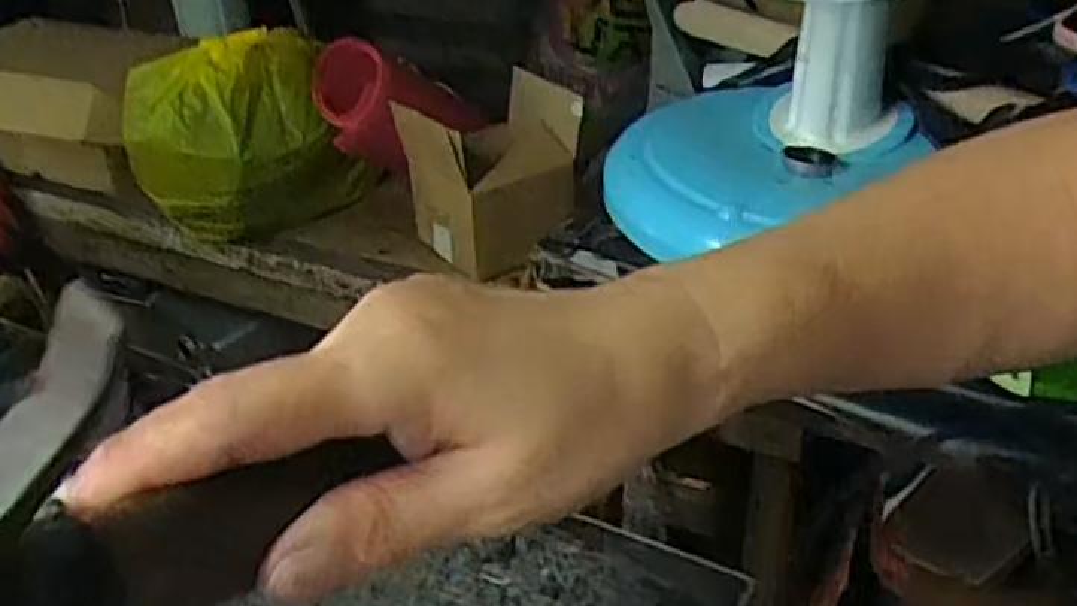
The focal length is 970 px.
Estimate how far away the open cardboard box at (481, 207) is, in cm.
106.8
